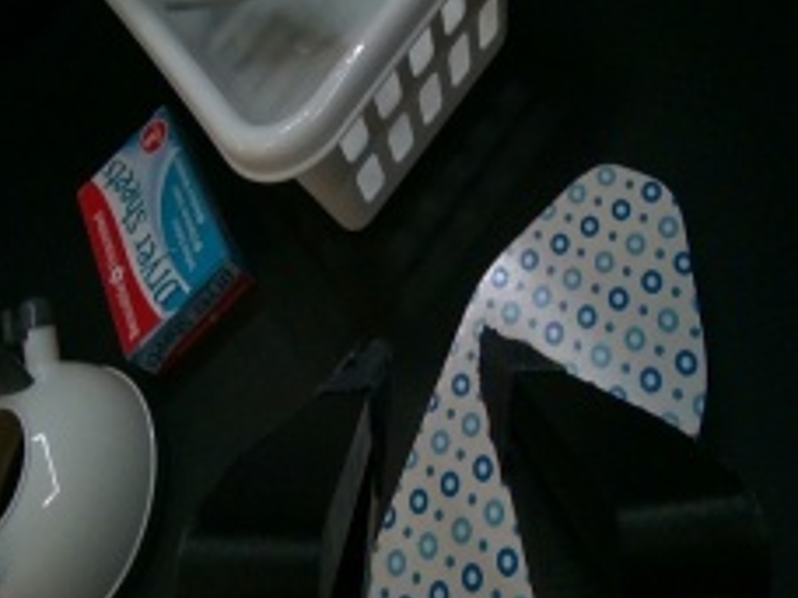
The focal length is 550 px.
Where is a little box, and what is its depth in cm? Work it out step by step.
Location: (159, 229)
Endpoints: (111, 160), (197, 336)
Apparent size = √((197 − 111)² + (336 − 160)²) = 196 px
Physical size ≈ 13.0 cm
Distance from the camera = focal length × physical size / apparent size = 550 × 13.0 / 196 = 36.5 cm
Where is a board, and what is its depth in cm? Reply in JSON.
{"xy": [586, 295], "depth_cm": 25.9}
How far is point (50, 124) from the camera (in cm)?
49.9
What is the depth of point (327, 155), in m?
0.285
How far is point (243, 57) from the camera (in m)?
0.433
